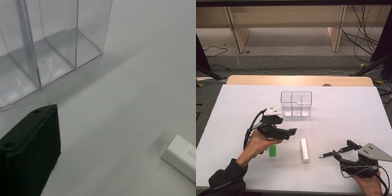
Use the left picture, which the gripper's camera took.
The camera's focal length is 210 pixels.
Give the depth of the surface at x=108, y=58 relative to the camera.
9.7 in.
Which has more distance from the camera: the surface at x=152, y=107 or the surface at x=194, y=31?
The surface at x=194, y=31.
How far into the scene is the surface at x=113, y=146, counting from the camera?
7.3 in.
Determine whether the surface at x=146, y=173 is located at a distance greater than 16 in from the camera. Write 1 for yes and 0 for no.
0
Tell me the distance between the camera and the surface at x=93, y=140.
7.4 in.
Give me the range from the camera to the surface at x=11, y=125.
7.4 in.
